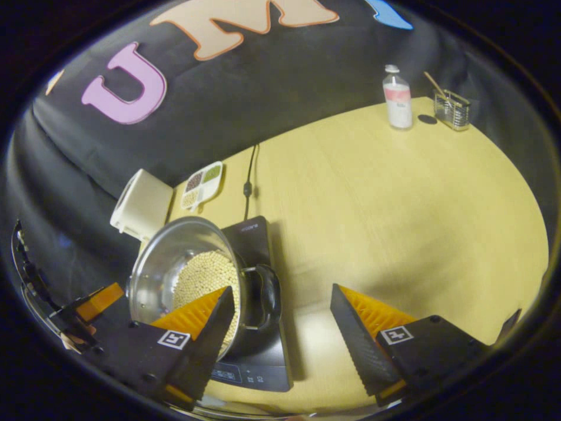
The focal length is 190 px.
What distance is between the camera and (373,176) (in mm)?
334

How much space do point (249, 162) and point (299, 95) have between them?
0.865ft

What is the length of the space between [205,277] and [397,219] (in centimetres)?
33.2

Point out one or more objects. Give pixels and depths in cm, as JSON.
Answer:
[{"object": "bottle", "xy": [398, 99], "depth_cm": 28.0}, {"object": "table", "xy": [402, 198], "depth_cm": 28.4}, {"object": "black induction cooktop", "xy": [256, 234], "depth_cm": 29.6}]

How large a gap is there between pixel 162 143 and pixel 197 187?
8.20 inches

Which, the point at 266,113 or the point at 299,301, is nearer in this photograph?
the point at 299,301

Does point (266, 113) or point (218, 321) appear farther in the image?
point (266, 113)

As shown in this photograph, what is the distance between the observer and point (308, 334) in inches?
8.85

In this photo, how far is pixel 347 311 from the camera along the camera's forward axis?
0.332 ft

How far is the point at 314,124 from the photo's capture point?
51.0 cm

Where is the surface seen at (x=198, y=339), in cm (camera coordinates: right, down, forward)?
(-4.2, 7.4, 6.8)

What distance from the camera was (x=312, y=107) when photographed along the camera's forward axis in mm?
463

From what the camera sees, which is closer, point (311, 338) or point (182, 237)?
point (311, 338)

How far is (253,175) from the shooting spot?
48.1 centimetres

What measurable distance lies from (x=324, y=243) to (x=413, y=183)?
215 mm

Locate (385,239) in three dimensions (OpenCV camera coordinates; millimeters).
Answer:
(164, 51, 261)

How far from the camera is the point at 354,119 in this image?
0.457m

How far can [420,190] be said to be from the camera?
0.903 feet
